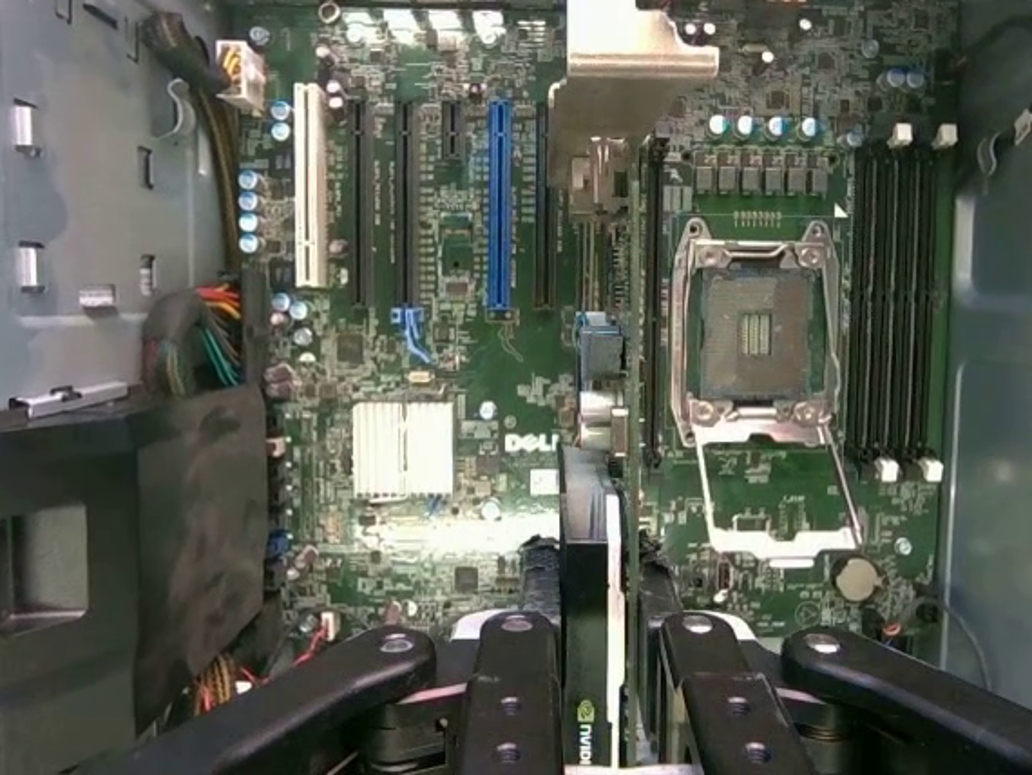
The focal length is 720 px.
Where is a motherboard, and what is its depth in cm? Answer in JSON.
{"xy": [444, 281], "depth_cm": 31.9}
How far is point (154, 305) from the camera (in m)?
0.257
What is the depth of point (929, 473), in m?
0.313
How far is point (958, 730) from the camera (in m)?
0.080
